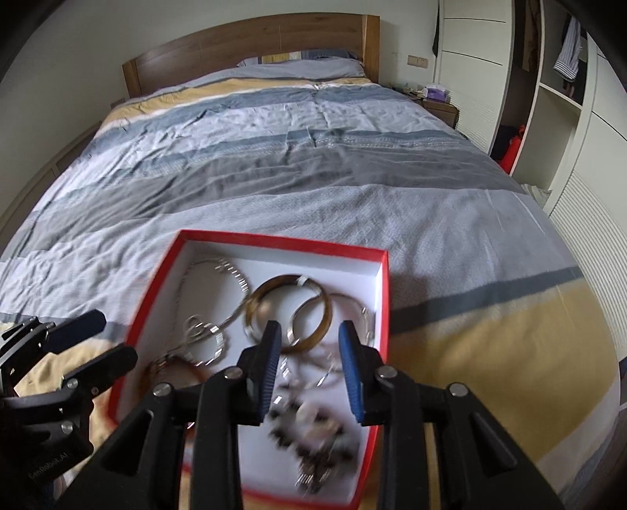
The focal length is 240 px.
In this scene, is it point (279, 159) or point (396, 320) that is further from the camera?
point (279, 159)

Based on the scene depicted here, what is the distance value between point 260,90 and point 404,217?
1.024 metres

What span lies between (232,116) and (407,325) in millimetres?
749

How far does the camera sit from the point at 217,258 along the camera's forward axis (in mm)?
241

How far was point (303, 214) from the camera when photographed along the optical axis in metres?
0.277

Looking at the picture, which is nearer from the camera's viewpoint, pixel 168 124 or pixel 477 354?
pixel 477 354

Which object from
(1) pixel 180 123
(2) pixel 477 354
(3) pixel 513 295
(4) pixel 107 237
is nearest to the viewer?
(2) pixel 477 354

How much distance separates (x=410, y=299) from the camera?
7.99 inches

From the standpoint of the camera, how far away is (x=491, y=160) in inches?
16.00

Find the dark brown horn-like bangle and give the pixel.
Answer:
(290, 314)

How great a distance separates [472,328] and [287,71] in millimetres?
1452

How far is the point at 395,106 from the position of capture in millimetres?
642

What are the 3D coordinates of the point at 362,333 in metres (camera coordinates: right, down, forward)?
(0.043, 0.057, 0.191)

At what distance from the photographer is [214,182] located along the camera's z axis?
1.158ft

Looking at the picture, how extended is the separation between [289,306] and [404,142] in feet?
1.409

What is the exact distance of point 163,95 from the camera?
955mm

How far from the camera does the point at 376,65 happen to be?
1172 millimetres

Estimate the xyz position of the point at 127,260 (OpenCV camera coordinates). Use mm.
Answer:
(-247, -5, 257)
